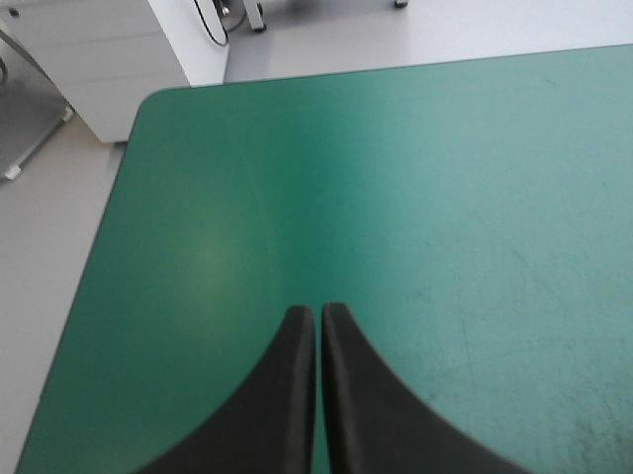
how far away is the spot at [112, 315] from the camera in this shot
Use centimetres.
Estimated at 45.9 cm.
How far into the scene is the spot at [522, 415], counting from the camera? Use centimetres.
About 35.7 cm.
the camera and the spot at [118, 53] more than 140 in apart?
No.
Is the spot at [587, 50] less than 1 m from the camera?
Yes.
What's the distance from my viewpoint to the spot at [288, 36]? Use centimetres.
223.1 cm, roughly.
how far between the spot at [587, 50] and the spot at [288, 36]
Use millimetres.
Around 1853 mm, point to point.
